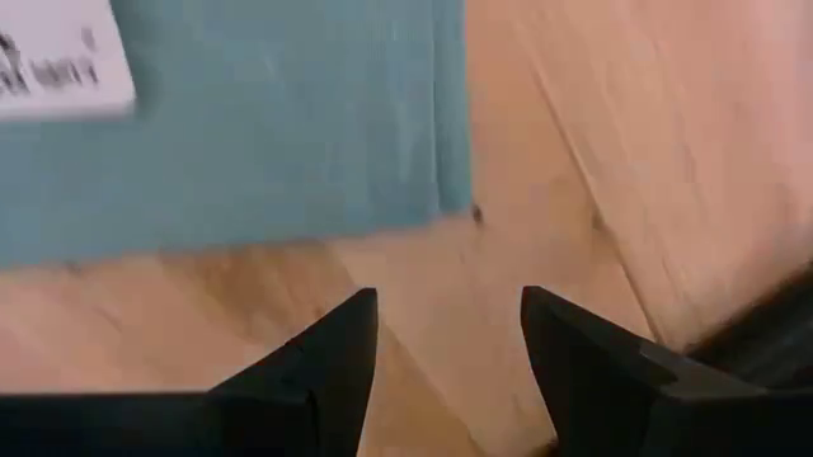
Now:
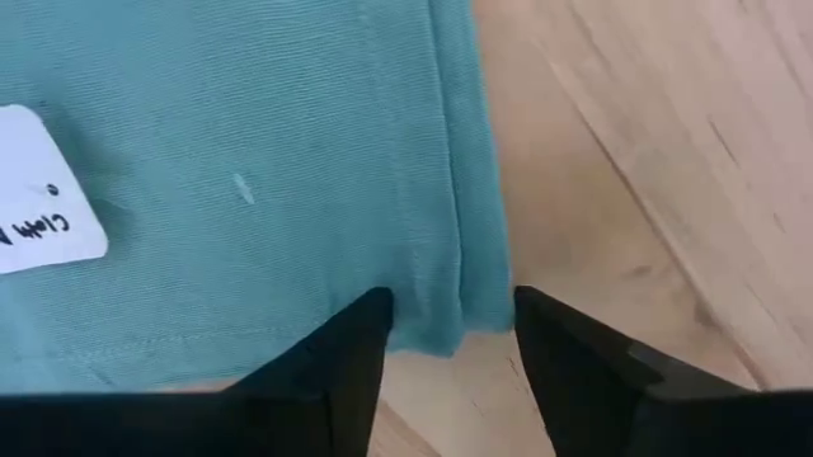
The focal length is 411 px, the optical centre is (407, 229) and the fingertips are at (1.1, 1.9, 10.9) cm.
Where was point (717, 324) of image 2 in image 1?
[605, 229]
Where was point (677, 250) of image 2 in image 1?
[583, 168]
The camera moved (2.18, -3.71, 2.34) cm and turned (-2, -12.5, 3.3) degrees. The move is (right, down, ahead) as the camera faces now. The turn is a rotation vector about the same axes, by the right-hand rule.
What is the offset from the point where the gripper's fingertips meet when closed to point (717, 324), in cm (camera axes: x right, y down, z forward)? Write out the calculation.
Same point in image 1: (605, 229)
Lens distortion: small
Without the rotation = (605, 229) rotated by (2, 12.5, -3.3) degrees = (730, 198)
Disparity in y = 198 - 324 = -126 px
Pixels from centre = 198 - 229 = -31 px
Depth = (focal length * move down - pixels from centre * move ahead) / disparity = (411 * (-3.71) - (-31) * 2.34) / (-126) = (-1524.81 - (-72.54)) / (-126) = -1452.27 / (-126) = 11.5 cm
Right of the camera = (x - centre x) * depth / focal length = (717 - 407) * 11.5 / 411 = 8.7 cm
Down from the camera = (y - centre y) * depth / focal length = (324 - 229) * 11.5 / 411 = 2.7 cm
From the fingertips = (right, down, depth) - fingertips = (8.7, 2.7, 11.5) - (1.1, 1.9, 10.9) = (7.6, 0.8, 0.6) cm
Between the fingers? no
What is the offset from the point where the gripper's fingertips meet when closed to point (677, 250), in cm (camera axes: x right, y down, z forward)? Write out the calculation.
Same point in image 1: (583, 168)
Lens distortion: small
Without the rotation = (583, 168) rotated by (2, 12.5, -3.3) degrees = (699, 130)
Disparity in y = 130 - 250 = -120 px
Pixels from centre = 130 - 229 = -99 px
Depth = (focal length * move down - pixels from centre * move ahead) / disparity = (411 * (-3.71) - (-99) * 2.34) / (-120) = (-1524.81 - (-231.66)) / (-120) = -1293.15 / (-120) = 10.8 cm
Right of the camera = (x - centre x) * depth / focal length = (677 - 407) * 10.8 / 411 = 7.1 cm
Down from the camera = (y - centre y) * depth / focal length = (250 - 229) * 10.8 / 411 = 0.6 cm
From the fingertips = (right, down, depth) - fingertips = (7.1, 0.6, 10.8) - (1.1, 1.9, 10.9) = (6.0, -1.3, -0.1) cm
Between the fingers? no
